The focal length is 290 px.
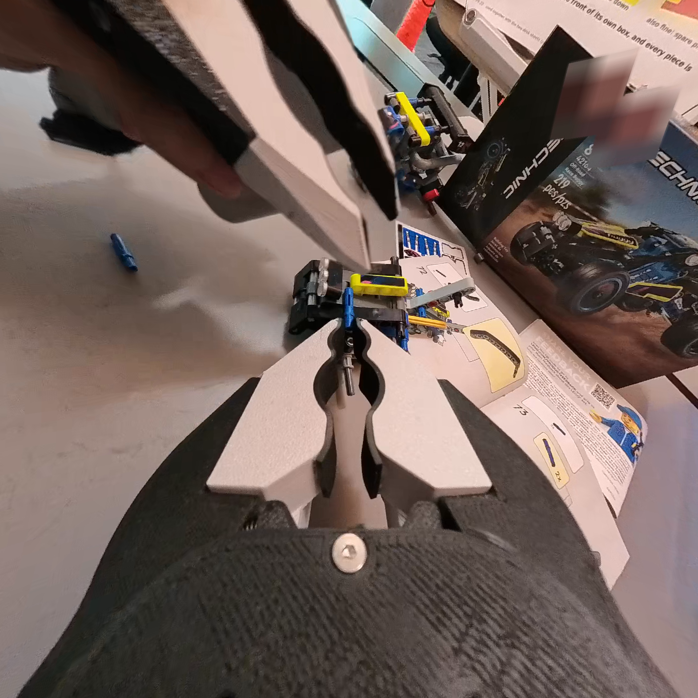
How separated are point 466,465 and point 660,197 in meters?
0.261

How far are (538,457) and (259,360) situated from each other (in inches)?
7.22

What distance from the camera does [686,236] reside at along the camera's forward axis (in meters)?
0.200

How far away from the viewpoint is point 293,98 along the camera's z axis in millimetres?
123

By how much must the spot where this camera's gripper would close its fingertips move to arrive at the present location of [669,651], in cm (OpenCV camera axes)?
(19.5, 19.8, 2.5)

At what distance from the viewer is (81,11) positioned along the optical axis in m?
0.064

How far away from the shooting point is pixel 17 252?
0.142 m

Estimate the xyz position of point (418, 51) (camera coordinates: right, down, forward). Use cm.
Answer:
(59.5, -256.0, 251.7)

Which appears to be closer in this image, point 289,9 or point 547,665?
point 547,665

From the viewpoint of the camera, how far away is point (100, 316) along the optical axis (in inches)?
5.64

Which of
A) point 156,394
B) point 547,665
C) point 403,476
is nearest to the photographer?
point 547,665

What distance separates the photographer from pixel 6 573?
0.098 meters

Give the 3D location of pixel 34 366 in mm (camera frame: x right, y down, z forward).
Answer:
(-134, 8, 125)

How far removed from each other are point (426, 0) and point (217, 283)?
3.540 metres

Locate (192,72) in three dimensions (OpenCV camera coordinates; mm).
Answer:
(-38, -67, 71)

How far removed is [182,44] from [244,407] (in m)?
0.091

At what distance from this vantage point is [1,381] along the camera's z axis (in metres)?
0.119

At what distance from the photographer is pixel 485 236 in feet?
0.938

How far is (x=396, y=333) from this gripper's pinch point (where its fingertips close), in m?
0.030

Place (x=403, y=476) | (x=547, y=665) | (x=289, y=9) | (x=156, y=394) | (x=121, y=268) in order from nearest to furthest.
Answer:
(x=547, y=665)
(x=403, y=476)
(x=289, y=9)
(x=156, y=394)
(x=121, y=268)

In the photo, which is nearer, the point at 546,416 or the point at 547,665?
the point at 547,665

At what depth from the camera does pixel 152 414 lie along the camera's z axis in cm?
13.4

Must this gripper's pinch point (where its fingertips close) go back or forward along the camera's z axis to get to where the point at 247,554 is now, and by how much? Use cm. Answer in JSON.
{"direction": "back", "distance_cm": 10.3}

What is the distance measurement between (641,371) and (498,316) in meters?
0.146

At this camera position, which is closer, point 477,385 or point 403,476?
point 403,476

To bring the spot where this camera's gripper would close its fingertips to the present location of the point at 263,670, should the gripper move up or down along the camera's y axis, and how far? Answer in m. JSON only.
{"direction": "down", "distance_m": 0.056}
